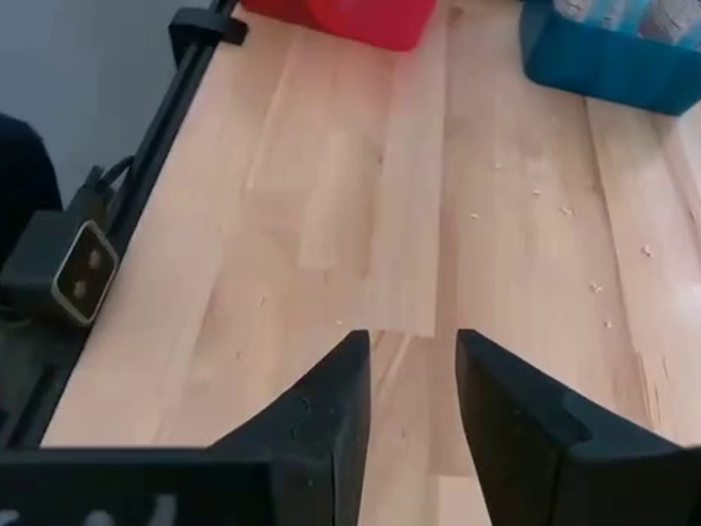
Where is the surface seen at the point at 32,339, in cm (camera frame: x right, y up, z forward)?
(-16.8, -4.1, 25.8)

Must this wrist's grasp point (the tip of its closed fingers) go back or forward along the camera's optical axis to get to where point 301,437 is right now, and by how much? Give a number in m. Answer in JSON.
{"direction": "back", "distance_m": 0.048}

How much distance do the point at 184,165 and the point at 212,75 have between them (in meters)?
0.096

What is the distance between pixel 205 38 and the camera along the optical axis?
401 millimetres

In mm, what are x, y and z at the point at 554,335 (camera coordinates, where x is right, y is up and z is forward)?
(134, -48, 304)

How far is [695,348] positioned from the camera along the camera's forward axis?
314 mm

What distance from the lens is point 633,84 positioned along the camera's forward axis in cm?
41.8

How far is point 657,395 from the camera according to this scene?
0.292m

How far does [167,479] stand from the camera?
0.117 feet

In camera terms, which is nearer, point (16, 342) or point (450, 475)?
point (450, 475)

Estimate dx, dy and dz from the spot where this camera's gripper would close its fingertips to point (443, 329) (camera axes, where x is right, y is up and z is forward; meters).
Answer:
(0.043, -0.022, 0.188)

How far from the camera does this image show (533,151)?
391 mm

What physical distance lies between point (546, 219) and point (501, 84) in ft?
0.501

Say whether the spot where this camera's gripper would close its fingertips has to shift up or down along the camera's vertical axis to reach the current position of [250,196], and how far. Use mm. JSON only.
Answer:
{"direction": "up", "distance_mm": 65}

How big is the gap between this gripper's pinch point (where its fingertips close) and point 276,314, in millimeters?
188

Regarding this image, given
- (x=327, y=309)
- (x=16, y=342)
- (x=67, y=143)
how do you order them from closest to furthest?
(x=327, y=309)
(x=16, y=342)
(x=67, y=143)

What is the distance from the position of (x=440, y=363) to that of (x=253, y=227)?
14.8 cm

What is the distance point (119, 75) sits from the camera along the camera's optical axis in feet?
4.873

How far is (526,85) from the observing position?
1.426 ft

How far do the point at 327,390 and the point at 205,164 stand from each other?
0.963 feet

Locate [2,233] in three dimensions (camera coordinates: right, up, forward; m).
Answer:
(-0.567, 0.049, 0.796)

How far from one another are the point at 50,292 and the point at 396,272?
191 millimetres

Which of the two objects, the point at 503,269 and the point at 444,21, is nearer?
the point at 503,269

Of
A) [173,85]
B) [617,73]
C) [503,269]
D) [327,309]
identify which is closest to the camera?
[327,309]

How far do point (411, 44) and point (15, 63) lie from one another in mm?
1523

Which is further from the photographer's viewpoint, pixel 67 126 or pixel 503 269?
pixel 67 126

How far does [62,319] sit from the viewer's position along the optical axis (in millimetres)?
244
